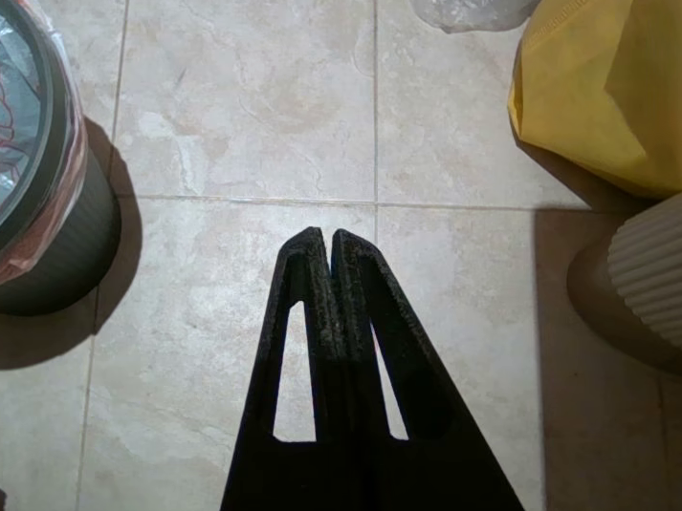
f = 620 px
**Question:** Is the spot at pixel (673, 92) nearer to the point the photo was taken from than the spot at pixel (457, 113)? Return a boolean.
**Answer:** True

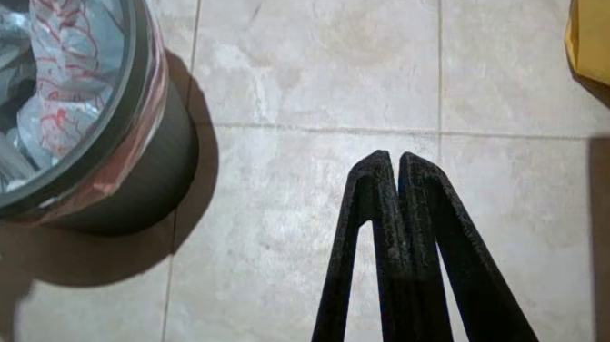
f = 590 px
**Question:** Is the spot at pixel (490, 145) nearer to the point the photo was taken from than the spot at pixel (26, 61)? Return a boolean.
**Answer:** False

